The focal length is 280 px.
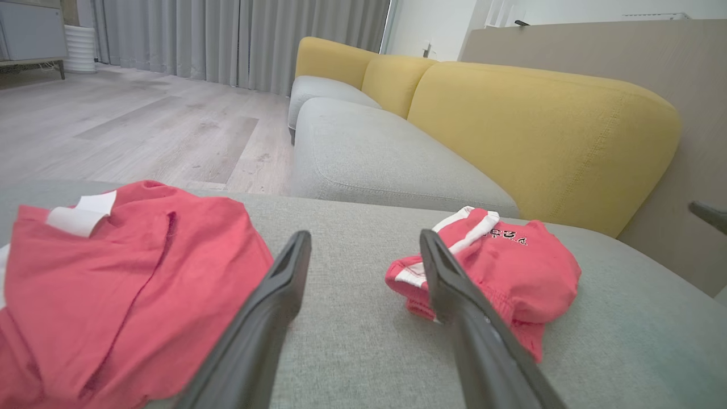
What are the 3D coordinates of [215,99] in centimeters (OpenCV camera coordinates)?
(-127.7, -101.6, 235.4)

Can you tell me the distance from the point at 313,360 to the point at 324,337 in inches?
0.73

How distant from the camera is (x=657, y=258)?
71.0 centimetres

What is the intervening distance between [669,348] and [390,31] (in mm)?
3412

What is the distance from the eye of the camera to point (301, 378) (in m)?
0.167

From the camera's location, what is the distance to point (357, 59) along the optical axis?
8.052ft

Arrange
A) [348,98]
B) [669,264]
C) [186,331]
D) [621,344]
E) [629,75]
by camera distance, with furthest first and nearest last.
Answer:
1. [348,98]
2. [629,75]
3. [669,264]
4. [621,344]
5. [186,331]

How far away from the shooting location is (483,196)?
2.224ft

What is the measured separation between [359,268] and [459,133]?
98.5 cm

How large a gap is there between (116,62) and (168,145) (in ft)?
8.046

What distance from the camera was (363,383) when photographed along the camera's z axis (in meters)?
0.173

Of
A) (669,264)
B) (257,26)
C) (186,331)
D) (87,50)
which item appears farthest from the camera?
(257,26)

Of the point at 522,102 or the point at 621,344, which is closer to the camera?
the point at 621,344

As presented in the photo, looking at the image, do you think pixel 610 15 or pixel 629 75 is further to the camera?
pixel 610 15

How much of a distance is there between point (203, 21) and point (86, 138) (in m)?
2.290

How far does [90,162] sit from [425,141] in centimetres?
127.8

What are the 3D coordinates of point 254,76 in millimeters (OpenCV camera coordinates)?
(-1227, -1583, 3083)

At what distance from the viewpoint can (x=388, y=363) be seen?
189 mm

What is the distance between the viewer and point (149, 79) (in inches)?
96.75

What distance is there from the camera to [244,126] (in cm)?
186.4

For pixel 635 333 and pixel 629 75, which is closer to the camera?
pixel 635 333

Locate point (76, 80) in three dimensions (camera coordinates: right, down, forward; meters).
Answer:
(-2.156, -1.027, 1.953)

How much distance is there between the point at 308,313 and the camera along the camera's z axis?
8.21 inches
